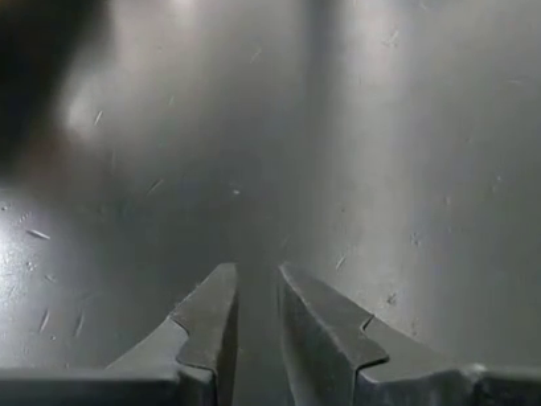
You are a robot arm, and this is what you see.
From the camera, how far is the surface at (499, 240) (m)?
0.147 metres
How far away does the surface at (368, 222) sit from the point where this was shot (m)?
0.157 metres
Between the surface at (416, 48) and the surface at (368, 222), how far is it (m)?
0.093 metres
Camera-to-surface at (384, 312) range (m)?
0.139 metres
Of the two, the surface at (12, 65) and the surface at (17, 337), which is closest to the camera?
the surface at (17, 337)
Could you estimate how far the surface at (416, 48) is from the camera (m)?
0.200 metres
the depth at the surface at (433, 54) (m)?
0.196 metres
